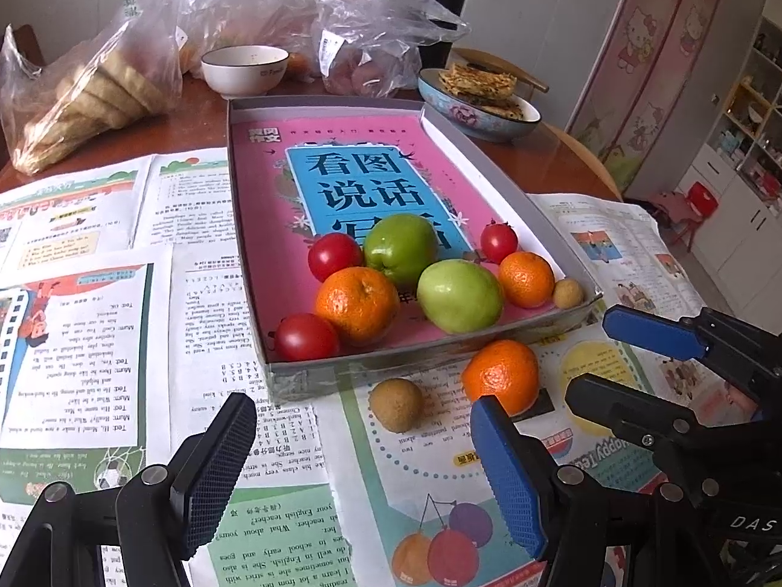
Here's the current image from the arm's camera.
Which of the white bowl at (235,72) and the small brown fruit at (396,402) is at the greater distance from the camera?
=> The white bowl lies farther out.
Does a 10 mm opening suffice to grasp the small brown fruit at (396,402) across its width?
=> no
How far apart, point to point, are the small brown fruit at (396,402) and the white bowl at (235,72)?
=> Roughly 39.9 cm in a straight line.
